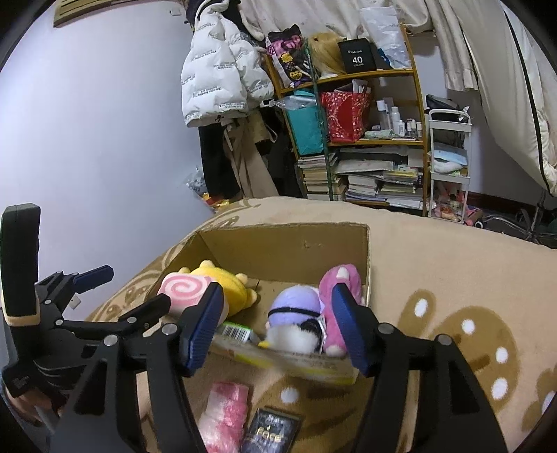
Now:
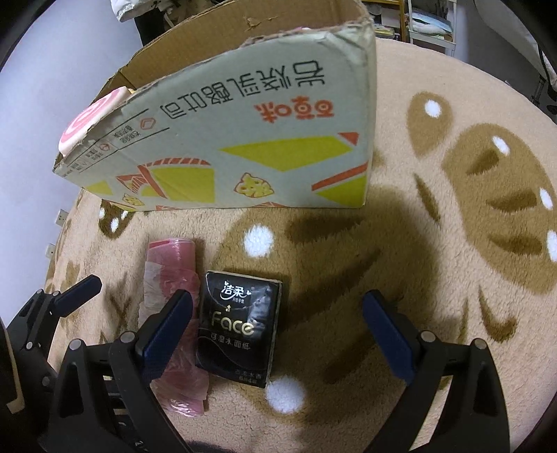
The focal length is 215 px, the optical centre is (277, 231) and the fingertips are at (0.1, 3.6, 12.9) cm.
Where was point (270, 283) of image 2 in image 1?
[294, 419]
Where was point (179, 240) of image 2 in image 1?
[241, 386]
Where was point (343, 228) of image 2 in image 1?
[339, 395]
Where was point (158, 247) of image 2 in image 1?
[224, 386]
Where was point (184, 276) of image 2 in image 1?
[241, 406]
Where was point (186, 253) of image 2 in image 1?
[244, 394]
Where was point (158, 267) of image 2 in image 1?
[223, 398]
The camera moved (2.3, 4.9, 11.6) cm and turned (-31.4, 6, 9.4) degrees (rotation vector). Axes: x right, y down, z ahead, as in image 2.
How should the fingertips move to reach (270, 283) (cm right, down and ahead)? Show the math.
In image 1: (294, 419)
Lens distortion: too large to triangulate
Estimated depth ≈ 11.0 cm
Right of the camera = (x − centre x) × depth / focal length = (270 − 277) × 11.0 / 215 = -0.4 cm
Down from the camera = (y − centre y) × depth / focal length = (283 − 231) × 11.0 / 215 = 2.7 cm
From the fingertips = (right, down, depth) − fingertips = (-0.4, 2.7, 11.0) − (0.1, 3.6, 12.9) = (-0.5, -0.9, -1.9) cm
Between the fingers? maybe
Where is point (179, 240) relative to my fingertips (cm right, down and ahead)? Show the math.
In image 1: (241, 386)
Lens distortion: too large to triangulate
Estimated depth ≈ 13.9 cm
Right of the camera ≈ -6.8 cm
Down from the camera ≈ 0.7 cm
From the fingertips = (right, down, depth) − fingertips = (-6.8, 0.7, 13.9) − (0.1, 3.6, 12.9) = (-6.9, -2.9, 1.0) cm
Between the fingers? no
